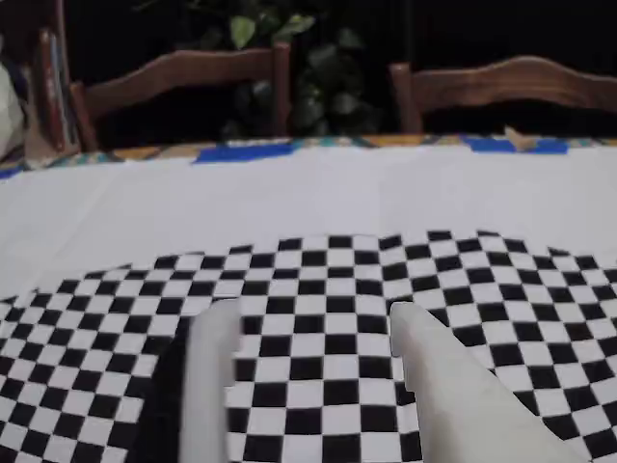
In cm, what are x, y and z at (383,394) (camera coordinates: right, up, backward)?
(2.0, -9.2, -28.1)

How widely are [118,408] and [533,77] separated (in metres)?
0.656

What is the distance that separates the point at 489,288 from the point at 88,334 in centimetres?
28.4

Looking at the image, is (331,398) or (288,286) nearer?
(331,398)

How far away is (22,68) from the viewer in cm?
109.5

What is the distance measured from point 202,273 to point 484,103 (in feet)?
1.537

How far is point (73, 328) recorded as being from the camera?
32.7 centimetres

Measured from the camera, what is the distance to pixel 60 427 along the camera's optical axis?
0.246 m

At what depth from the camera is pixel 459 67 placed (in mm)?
1023

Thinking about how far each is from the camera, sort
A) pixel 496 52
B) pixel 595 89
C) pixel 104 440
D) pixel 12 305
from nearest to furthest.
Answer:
pixel 104 440 → pixel 12 305 → pixel 595 89 → pixel 496 52

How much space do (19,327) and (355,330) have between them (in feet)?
0.838

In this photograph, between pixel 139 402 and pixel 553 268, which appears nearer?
pixel 139 402

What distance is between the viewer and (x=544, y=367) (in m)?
0.289

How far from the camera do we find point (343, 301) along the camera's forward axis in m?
0.355

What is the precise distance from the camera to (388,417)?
0.870ft

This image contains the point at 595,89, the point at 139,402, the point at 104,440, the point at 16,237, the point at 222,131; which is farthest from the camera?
the point at 222,131

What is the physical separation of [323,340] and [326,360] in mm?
17

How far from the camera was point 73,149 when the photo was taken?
3.778 feet

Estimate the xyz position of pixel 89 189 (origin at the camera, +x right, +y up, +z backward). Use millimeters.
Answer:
(-291, 43, -533)

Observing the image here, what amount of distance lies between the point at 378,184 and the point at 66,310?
314 mm

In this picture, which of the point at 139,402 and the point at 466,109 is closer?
the point at 139,402

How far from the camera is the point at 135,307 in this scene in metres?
0.351

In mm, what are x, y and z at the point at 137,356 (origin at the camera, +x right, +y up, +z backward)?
(-135, -83, -308)
